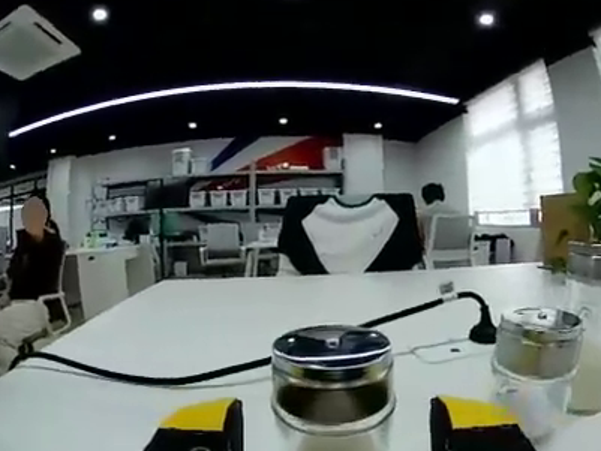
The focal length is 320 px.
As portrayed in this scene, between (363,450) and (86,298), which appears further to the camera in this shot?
(86,298)

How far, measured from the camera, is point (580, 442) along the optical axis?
0.097 meters

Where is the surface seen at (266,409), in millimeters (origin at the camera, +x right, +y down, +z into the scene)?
(-29, 132, 201)

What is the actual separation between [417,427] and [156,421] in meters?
0.182

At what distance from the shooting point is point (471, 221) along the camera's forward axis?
7.413 ft

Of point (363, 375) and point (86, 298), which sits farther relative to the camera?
point (86, 298)

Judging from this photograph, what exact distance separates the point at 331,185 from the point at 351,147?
718 millimetres

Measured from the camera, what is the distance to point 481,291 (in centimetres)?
56.8

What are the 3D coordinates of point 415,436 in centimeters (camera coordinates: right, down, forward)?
(6.9, 13.1, 15.4)

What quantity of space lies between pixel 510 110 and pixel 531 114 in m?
0.374

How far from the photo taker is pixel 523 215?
2692mm

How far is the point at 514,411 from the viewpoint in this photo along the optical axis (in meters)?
0.097

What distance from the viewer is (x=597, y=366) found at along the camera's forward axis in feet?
0.398

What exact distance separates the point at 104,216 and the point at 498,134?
596.3 centimetres

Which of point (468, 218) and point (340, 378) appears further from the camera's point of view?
point (468, 218)

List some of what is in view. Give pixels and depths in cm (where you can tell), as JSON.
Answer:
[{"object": "shirt", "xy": [348, 234], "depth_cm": 102.5}, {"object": "black cable", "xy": [242, 367]}, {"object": "seasoning bottle", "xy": [333, 426], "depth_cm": 8.4}]

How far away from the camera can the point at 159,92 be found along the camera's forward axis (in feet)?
11.019

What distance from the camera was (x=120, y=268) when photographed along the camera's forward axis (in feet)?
9.264
